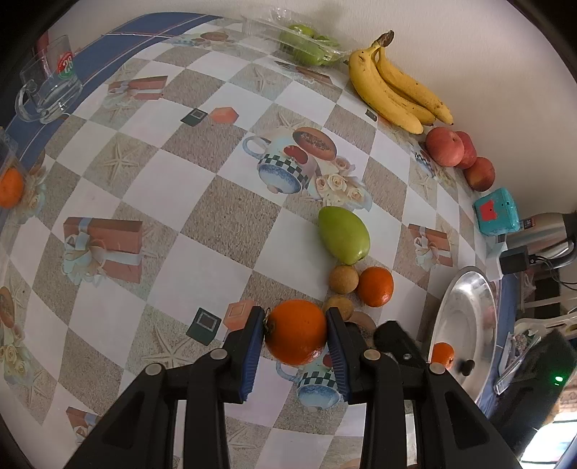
Input: To move the orange at (295, 328) onto the spot where the green fruit at (343, 232) is, which way and how far in camera left/right, up/down and forward/back?
Output: right by 0.039 m; up by 0.052 m; forward by 0.069 m
Input: width of the green fruit at (343, 232) less than 0.07 m?
Output: yes
